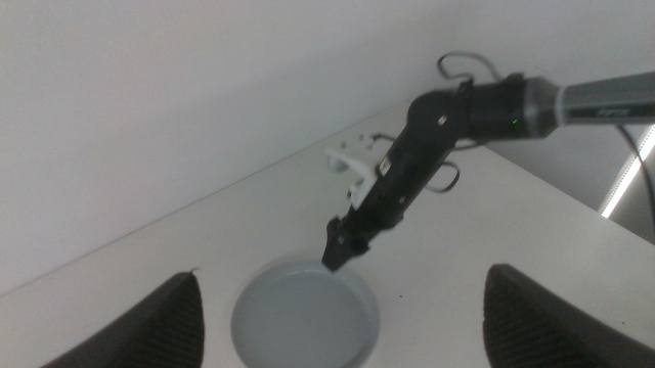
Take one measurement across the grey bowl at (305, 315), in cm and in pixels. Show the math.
True size ≈ 19.0 cm
Edges: (232, 314), (379, 314)
Size in the image = 379 − 232 = 147 px
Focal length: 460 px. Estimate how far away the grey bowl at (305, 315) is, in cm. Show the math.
Depth = focal length × true size ÷ size in the image = 460 × 19.0 ÷ 147 = 59.5 cm
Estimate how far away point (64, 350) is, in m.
0.58
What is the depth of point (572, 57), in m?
0.81
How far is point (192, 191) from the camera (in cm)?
75.2
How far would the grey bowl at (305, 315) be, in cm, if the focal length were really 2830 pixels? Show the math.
Depth = focal length × true size ÷ size in the image = 2830 × 19.0 ÷ 147 = 365.8 cm
